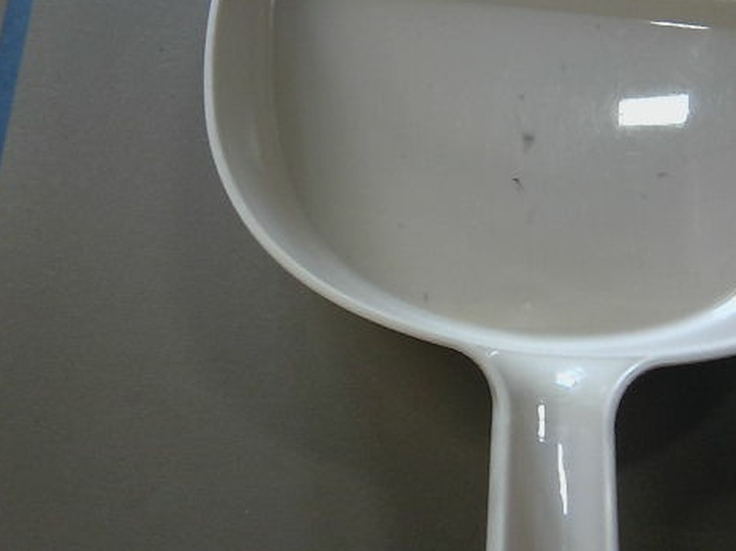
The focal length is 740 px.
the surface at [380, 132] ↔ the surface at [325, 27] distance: 4.8 centimetres.
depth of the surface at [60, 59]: 28.6 centimetres.
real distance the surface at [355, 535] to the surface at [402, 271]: 8.8 centimetres.
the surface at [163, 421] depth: 25.4 centimetres.
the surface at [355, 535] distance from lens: 24.2 centimetres.
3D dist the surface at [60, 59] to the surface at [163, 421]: 14.3 centimetres.
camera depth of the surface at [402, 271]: 25.7 centimetres.
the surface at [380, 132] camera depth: 26.8 centimetres.
